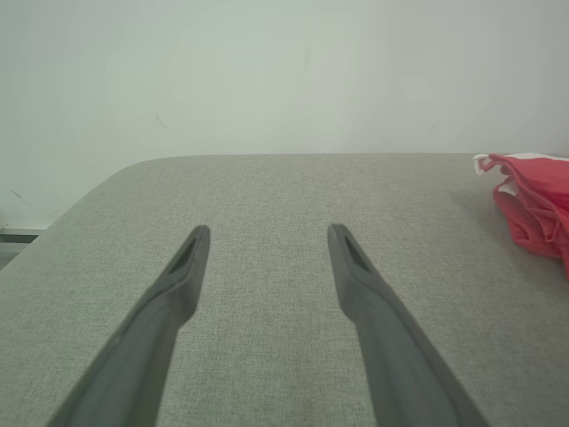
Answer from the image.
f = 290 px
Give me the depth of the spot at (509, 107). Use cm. 60.9 centimeters
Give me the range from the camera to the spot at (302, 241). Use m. 0.276 meters
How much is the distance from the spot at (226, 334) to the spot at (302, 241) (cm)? 11.1 centimeters
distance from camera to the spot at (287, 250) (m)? 0.267 meters
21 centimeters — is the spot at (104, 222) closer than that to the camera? no
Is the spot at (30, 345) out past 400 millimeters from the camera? no
